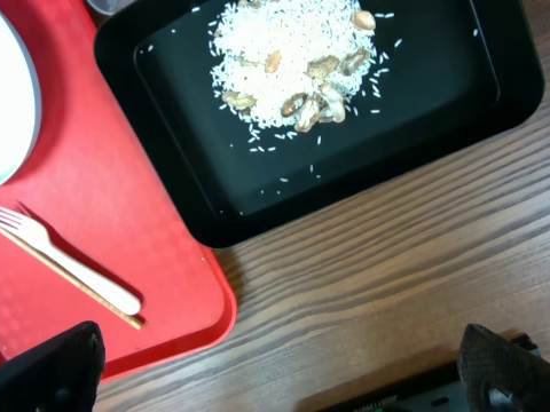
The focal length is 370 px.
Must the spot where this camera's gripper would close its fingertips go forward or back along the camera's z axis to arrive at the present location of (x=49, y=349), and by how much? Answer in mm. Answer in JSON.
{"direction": "back", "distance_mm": 19}

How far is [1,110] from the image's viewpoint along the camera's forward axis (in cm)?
32.3

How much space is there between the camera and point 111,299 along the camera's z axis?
361 millimetres

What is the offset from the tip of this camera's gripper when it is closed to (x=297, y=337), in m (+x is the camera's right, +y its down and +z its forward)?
(0.020, 0.092, 0.263)

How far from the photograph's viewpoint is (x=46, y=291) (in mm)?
377

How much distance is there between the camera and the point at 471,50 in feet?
0.879

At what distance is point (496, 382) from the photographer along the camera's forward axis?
7.8cm

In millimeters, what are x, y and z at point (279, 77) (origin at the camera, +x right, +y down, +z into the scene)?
(3, -99, 285)

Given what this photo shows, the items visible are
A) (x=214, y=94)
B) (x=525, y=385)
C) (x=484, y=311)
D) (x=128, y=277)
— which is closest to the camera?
(x=525, y=385)

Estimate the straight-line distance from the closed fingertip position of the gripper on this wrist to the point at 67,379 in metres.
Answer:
0.048

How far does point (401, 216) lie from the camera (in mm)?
312

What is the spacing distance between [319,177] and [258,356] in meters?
0.191

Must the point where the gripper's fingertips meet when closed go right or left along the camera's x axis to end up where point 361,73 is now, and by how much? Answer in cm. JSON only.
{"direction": "right", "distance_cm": 6.4}

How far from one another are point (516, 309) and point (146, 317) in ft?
1.131

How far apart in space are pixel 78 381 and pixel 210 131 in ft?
0.808

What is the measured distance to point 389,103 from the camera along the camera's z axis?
0.934 ft

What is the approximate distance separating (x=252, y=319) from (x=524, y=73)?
297mm

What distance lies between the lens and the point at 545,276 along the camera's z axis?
0.312 metres

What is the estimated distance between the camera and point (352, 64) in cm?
27.6

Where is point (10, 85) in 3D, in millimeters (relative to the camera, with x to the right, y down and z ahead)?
(-223, -102, 314)

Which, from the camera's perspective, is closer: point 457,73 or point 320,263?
point 457,73

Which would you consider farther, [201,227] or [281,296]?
[281,296]

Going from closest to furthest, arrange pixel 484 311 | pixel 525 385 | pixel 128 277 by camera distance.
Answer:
pixel 525 385, pixel 484 311, pixel 128 277

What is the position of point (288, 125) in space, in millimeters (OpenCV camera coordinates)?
(11, -65, 298)

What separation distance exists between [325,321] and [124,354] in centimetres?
21.3

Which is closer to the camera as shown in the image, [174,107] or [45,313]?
[174,107]

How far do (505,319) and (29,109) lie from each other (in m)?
0.456
